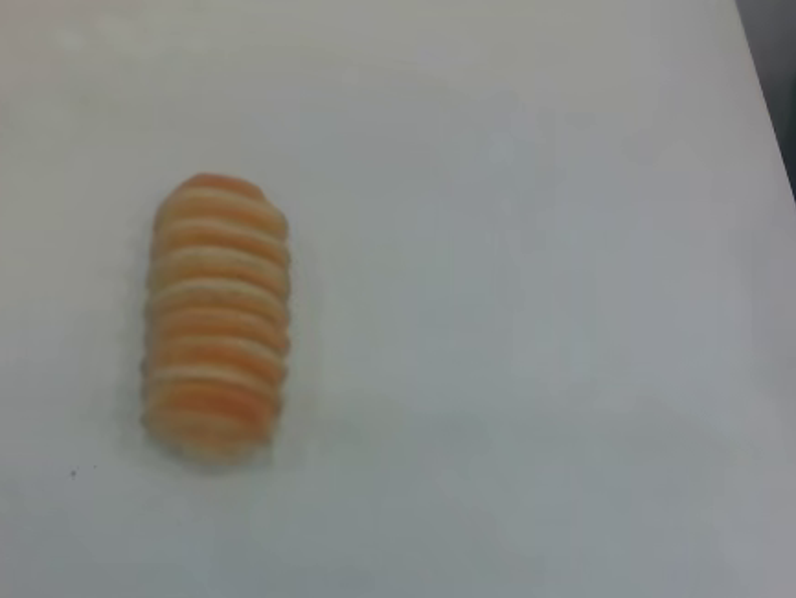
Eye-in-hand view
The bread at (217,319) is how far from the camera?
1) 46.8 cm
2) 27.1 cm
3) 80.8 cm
1)

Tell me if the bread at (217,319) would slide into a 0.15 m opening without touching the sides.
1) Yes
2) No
1)

